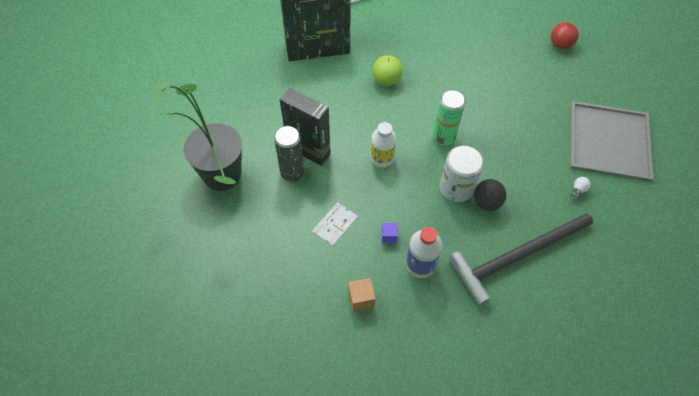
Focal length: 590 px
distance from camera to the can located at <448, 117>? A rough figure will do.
It's about 1.2 m away.
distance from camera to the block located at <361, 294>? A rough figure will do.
It's about 1.1 m away.
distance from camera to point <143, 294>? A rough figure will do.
It's about 1.1 m away.
